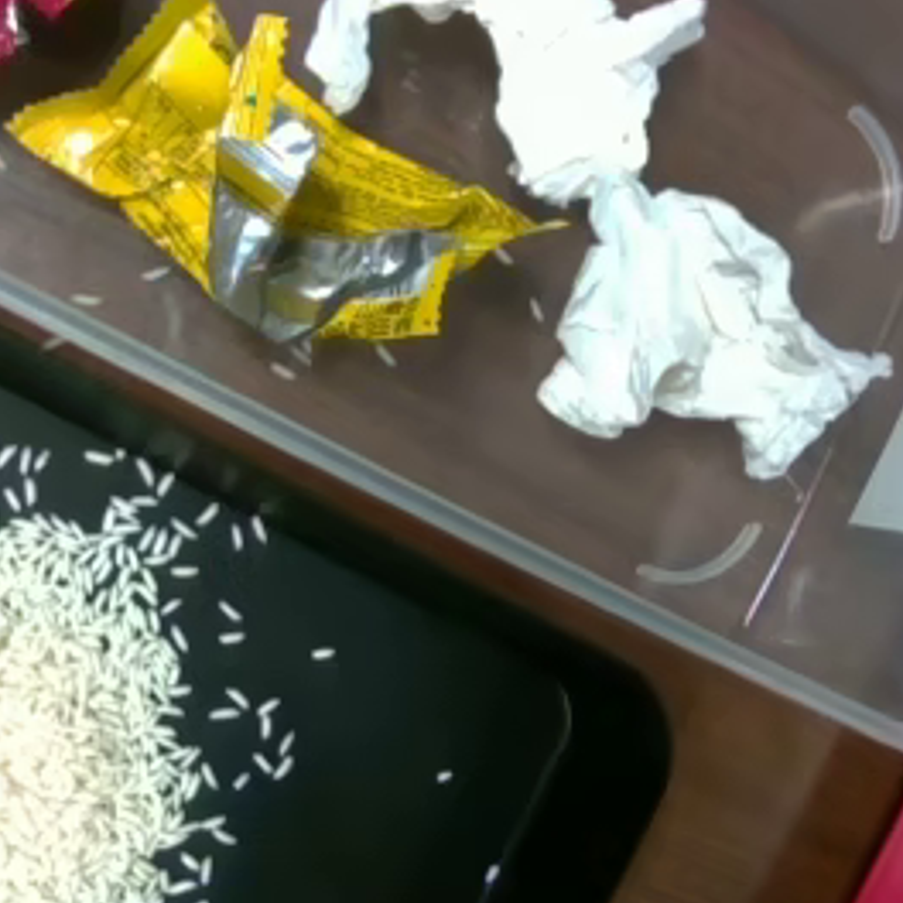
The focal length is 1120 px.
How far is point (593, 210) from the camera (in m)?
0.27
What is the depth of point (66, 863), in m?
0.26
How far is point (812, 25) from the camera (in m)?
0.30
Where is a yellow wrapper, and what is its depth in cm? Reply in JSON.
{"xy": [145, 131], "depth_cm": 24.6}
